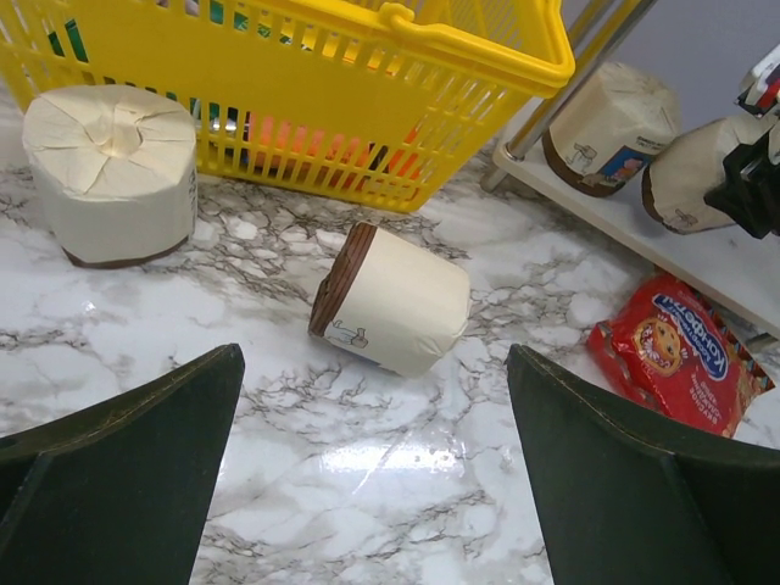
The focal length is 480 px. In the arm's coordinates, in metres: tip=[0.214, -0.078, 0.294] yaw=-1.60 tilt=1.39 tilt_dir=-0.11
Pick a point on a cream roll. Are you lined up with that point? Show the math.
Cream roll: pixel (393, 299)
Where the gripper would land if it went straight down: (257, 481)
Error right in the image ≈ 0.074 m
Error up in the image ≈ 0.123 m
Image right, in the arm's axes = (cos(yaw), sin(yaw)) = (cos(-1.60), sin(-1.60)) = (-0.029, -1.000)
Image up, in the arm's axes = (-sin(yaw), cos(yaw)) = (1.000, -0.029)
Move = error right × image right + error up × image up = 0.074 × (-0.029, -1.000) + 0.123 × (1.000, -0.029) = (0.121, -0.078) m
Target = tip + move = (0.214, -0.078) + (0.121, -0.078) = (0.335, -0.156) m
Distance to move = √(0.121² + (-0.078)²) = 0.144 m
Lined up (within 0.02 m)? 0.144 ≥ 0.02, so no
